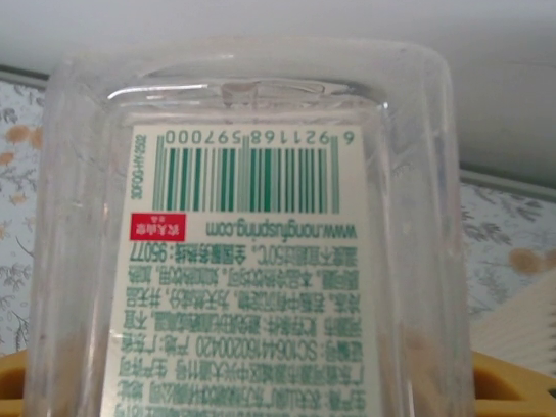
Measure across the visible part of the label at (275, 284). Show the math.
Actual size ≈ 4.4 cm
Edge pixels: (116, 284), (370, 284)
Apparent size = 370 - 116 = 254 px
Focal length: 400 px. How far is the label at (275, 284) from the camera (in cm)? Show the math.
Distance = focal length × actual size / apparent size = 400 × 4.4 / 254 = 6.9 cm
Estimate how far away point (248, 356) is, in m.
0.065
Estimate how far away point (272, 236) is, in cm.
7.1
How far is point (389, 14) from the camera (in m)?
0.356
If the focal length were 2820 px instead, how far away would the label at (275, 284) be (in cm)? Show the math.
Distance = focal length × actual size / apparent size = 2820 × 4.4 / 254 = 48.9 cm
